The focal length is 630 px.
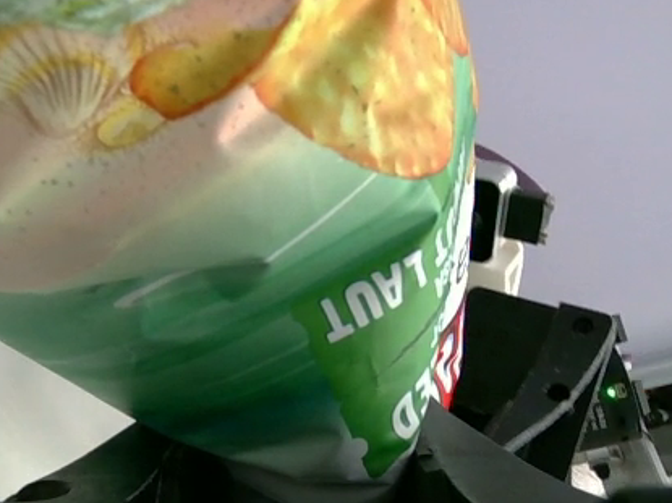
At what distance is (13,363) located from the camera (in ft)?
1.000

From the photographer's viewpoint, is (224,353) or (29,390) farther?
(29,390)

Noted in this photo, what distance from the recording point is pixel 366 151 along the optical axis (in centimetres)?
6.8

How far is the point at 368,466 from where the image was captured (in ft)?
0.296

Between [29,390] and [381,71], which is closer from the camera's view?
[381,71]

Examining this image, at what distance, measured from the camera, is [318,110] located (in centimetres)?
6.4

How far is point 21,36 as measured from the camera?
2.19 inches

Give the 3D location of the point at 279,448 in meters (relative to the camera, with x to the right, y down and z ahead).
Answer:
(-0.008, 0.027, 0.086)

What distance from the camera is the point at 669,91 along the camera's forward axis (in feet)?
2.174

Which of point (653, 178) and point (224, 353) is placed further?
point (653, 178)

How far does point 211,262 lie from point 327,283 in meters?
0.013

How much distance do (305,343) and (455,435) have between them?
3.5 centimetres

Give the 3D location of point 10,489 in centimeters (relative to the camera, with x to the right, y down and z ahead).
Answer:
(-14.9, 10.9, 27.6)

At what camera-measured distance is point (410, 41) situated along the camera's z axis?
7.1 cm

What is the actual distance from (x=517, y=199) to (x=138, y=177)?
24.7 centimetres

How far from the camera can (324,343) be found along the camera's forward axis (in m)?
0.075

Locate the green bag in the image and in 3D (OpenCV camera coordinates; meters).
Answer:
[203,308], at (-0.015, 0.006, 0.070)

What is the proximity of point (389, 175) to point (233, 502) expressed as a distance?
0.199 ft
